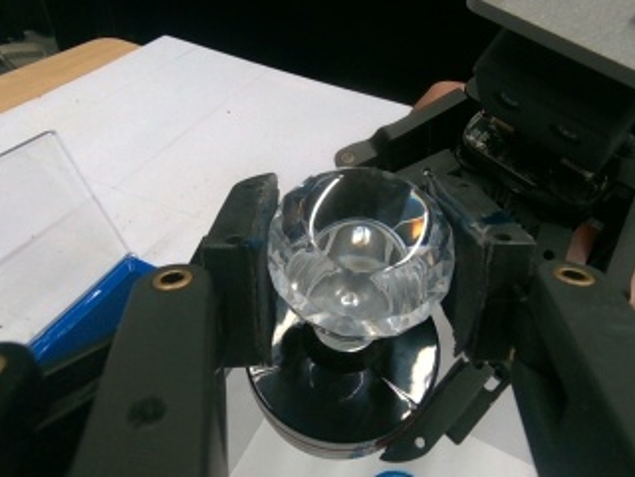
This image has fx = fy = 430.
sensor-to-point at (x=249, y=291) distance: 8.2 cm.
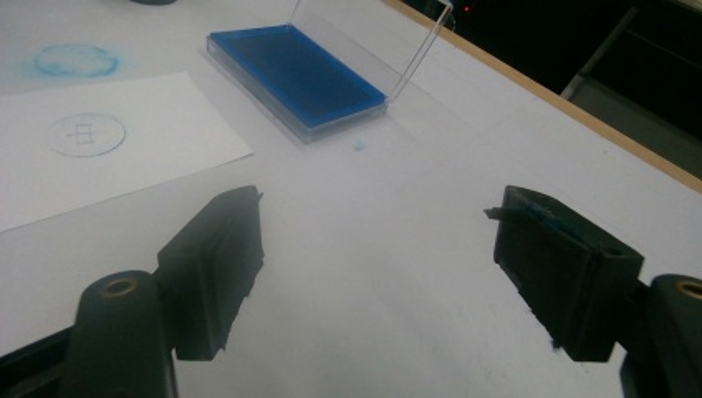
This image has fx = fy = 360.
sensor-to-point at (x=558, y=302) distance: 7.6 cm.
